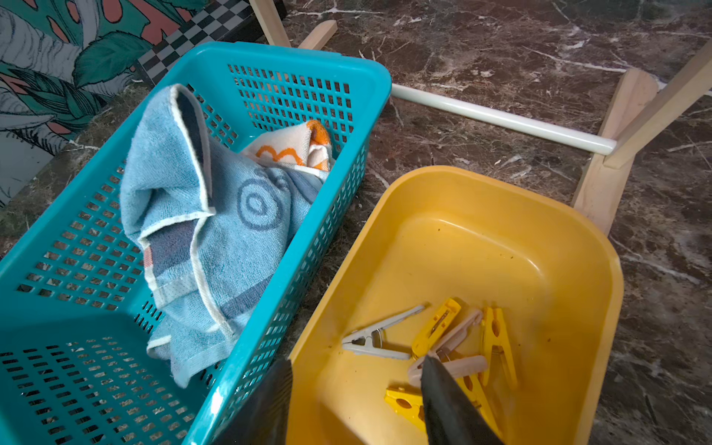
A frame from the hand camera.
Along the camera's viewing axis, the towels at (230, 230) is 20.2 centimetres out.
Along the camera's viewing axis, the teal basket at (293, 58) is 23.3 centimetres out.
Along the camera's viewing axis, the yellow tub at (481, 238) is 23.3 centimetres out.
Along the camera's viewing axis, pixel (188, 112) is 18.5 centimetres out.
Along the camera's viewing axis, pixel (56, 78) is 46.3 centimetres out.
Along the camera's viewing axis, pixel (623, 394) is 17.6 centimetres out.
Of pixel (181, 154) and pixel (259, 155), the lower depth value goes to pixel (181, 154).
